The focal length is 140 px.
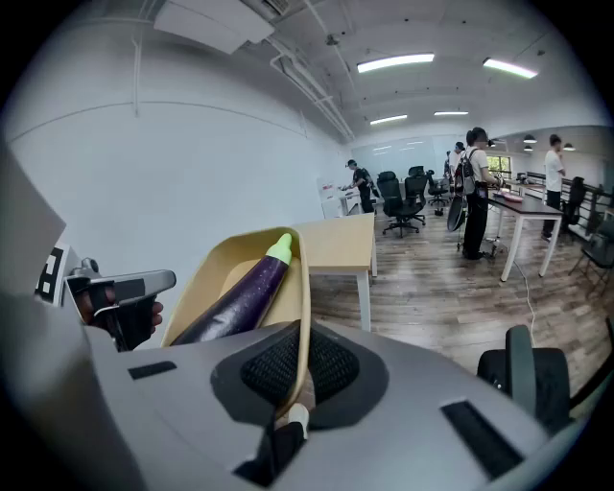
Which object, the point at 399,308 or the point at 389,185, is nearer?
the point at 399,308

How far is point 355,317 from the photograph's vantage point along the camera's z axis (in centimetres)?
111.7

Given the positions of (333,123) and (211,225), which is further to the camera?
(333,123)

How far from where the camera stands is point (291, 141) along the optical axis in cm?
185.9

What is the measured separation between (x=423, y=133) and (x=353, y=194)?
139.48 inches

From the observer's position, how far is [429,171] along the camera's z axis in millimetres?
3052

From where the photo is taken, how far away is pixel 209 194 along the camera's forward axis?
0.91 meters

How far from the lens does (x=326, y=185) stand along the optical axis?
8.141 feet

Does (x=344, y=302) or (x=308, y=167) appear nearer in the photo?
(x=344, y=302)

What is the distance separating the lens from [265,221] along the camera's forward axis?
140.1 centimetres

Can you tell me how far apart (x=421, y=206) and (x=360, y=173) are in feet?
4.95

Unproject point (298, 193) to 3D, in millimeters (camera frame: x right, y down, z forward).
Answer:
(-118, -738, 1971)

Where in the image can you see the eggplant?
(237, 294)

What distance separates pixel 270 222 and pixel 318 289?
92.9cm

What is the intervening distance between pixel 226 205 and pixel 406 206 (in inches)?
109.73

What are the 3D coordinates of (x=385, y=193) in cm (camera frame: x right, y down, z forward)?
(138.4, -92.8, 230.4)

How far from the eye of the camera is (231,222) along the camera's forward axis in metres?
1.08

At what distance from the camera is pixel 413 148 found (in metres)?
3.66
